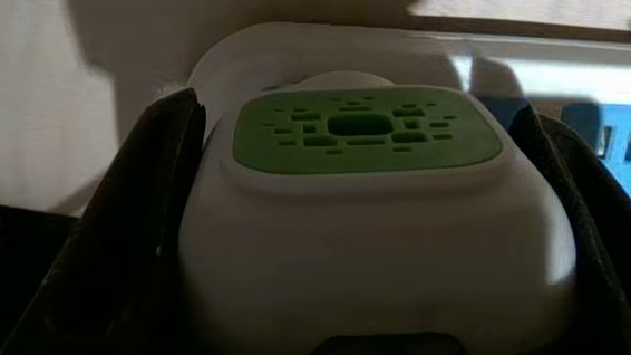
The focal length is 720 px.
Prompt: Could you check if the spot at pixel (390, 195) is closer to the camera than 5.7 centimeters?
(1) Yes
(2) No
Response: (2)

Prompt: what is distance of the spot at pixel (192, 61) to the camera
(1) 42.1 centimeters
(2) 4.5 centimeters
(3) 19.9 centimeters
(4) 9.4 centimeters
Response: (3)

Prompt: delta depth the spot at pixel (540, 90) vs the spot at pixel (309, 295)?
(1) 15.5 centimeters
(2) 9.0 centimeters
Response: (2)

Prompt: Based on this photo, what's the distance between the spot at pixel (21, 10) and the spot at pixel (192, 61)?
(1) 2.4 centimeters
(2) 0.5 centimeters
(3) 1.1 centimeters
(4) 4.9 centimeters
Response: (4)

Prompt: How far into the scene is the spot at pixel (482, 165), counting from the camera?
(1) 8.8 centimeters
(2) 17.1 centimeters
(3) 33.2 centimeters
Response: (1)

